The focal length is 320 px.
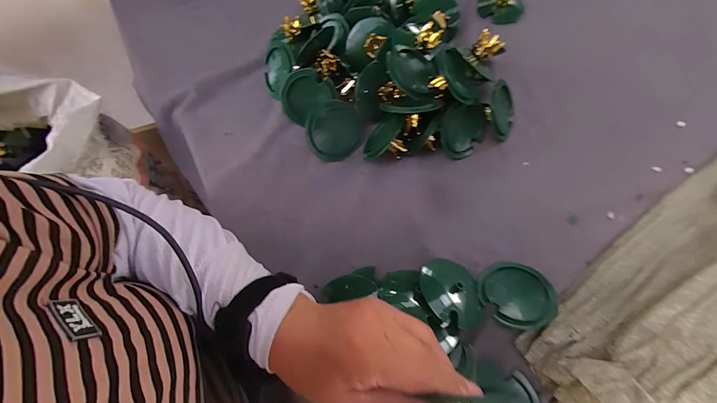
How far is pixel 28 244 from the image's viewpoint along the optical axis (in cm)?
19.2

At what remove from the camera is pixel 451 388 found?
0.617 feet

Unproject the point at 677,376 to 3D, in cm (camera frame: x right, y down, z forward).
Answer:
(23.5, 12.9, 23.4)

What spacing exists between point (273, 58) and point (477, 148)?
319 millimetres

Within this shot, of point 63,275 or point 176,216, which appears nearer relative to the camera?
point 63,275

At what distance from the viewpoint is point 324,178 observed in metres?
0.42

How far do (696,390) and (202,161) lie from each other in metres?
0.54

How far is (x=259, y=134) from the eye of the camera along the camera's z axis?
1.465 feet

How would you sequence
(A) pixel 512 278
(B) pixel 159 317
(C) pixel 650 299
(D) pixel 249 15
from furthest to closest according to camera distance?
(D) pixel 249 15 → (A) pixel 512 278 → (C) pixel 650 299 → (B) pixel 159 317

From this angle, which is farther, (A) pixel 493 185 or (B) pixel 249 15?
(B) pixel 249 15

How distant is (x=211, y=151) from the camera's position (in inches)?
17.81

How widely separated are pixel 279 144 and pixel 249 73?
153 mm

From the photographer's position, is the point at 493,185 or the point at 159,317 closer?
the point at 159,317

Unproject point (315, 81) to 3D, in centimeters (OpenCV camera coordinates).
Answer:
(-5.7, -15.8, 41.7)

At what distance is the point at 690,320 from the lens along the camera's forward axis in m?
0.25

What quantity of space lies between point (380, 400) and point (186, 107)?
0.49 m

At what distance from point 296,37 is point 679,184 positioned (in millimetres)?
569

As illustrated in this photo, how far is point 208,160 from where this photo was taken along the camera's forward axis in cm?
44.7

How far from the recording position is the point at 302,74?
418mm

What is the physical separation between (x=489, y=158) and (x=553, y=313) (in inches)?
7.90

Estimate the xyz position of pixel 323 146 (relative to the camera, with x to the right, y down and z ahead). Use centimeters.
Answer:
(-4.6, -7.2, 41.7)

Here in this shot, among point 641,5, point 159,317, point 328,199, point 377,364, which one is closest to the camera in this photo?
point 377,364

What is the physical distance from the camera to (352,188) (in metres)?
0.41
